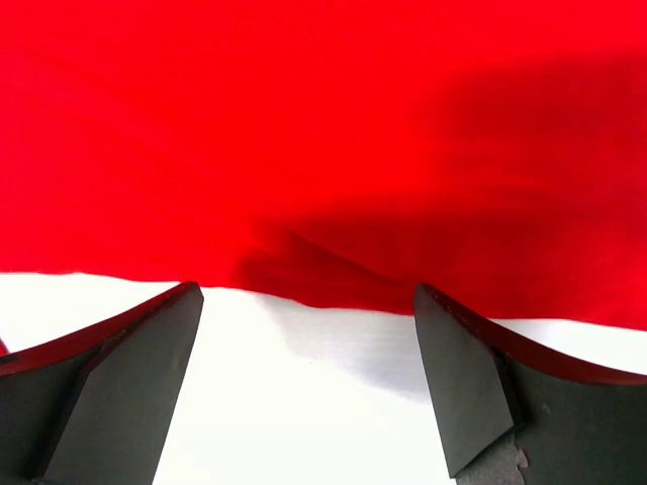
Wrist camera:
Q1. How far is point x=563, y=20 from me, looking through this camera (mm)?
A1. approx. 114 mm

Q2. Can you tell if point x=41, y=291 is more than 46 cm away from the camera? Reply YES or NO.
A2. NO

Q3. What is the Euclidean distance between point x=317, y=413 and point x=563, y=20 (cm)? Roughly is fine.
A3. approx. 19 cm

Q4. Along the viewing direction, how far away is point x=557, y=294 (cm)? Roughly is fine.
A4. approx. 15 cm

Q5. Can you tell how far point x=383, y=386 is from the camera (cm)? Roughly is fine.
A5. approx. 19 cm

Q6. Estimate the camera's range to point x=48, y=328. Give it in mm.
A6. approx. 227 mm

